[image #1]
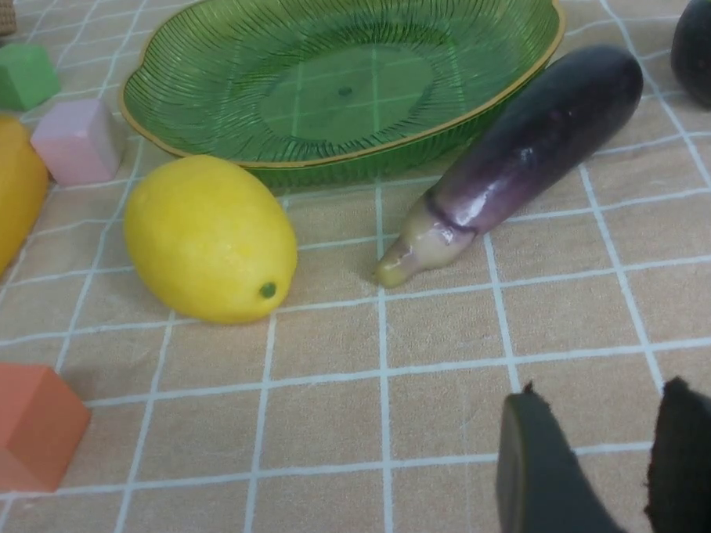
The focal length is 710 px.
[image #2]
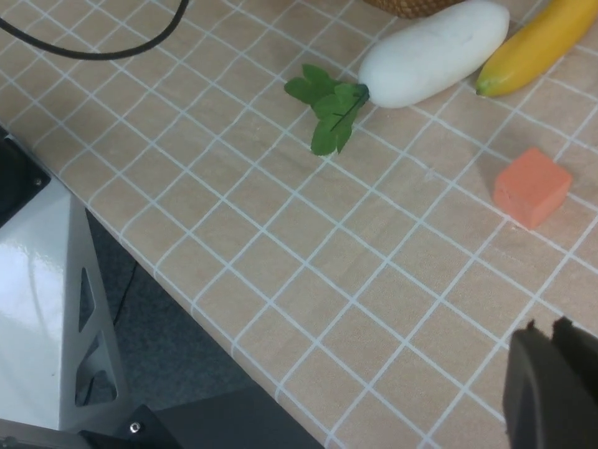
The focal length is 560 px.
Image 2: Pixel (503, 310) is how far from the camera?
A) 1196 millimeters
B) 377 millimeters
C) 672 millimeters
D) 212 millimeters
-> B
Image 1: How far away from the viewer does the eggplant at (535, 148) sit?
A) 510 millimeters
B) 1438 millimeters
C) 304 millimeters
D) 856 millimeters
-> C
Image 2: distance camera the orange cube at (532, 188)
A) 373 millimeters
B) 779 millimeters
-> A
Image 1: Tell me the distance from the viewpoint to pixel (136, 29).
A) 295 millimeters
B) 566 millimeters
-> B
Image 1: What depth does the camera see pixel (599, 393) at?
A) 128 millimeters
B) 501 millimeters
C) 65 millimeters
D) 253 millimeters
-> D
